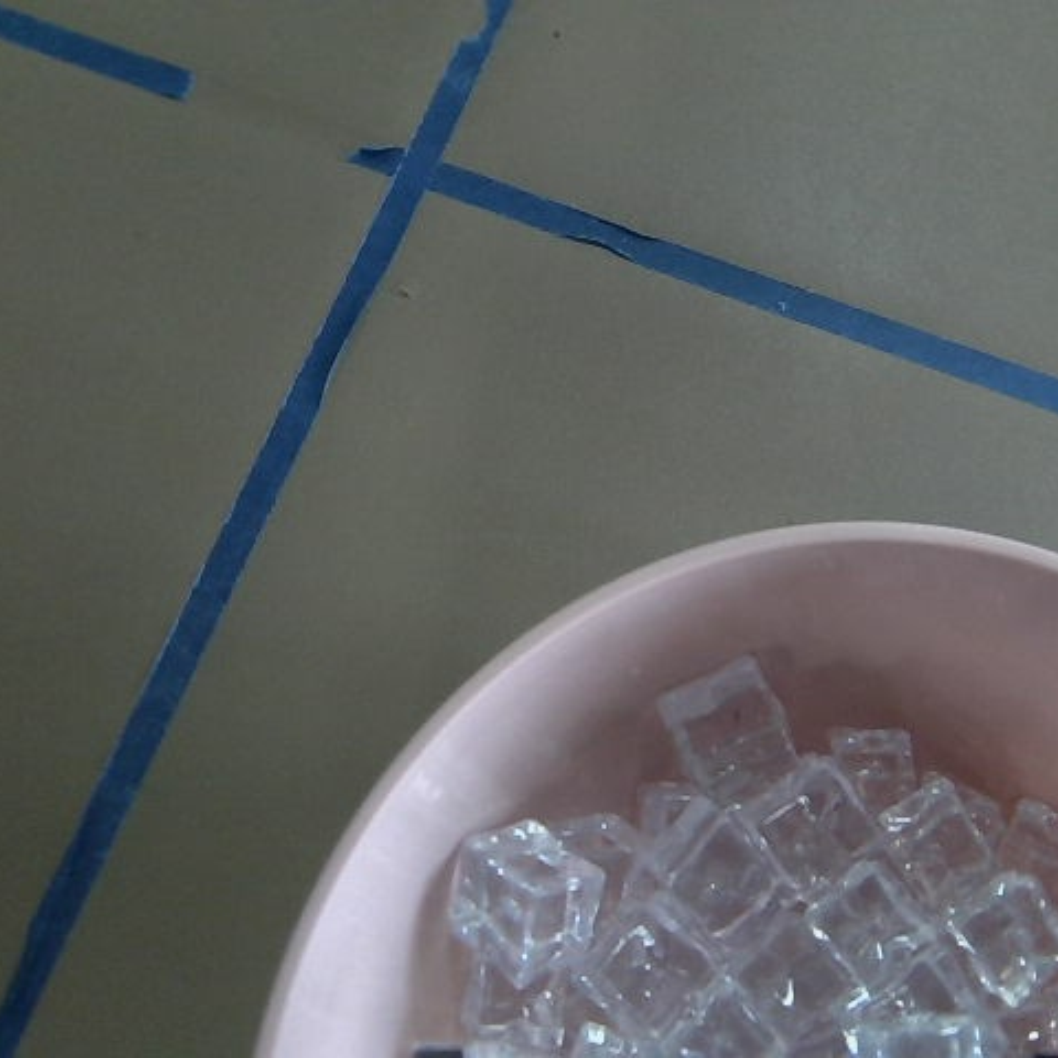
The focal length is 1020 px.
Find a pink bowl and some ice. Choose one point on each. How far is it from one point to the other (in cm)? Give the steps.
Pink bowl: pixel (1048, 682), depth: about 20.6 cm
Ice: pixel (726, 717), depth: about 22.7 cm
Difference across the image: about 6.5 cm
Depth difference = 22.7 - 20.6 = 2.1 cm
Distance = sqrt(difference across the image^2 + depth difference^2) = sqrt(6.5^2 + 2.1^2) = 6.8 cm
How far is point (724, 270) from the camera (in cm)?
29.5
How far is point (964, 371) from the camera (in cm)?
29.3
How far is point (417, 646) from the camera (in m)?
0.27
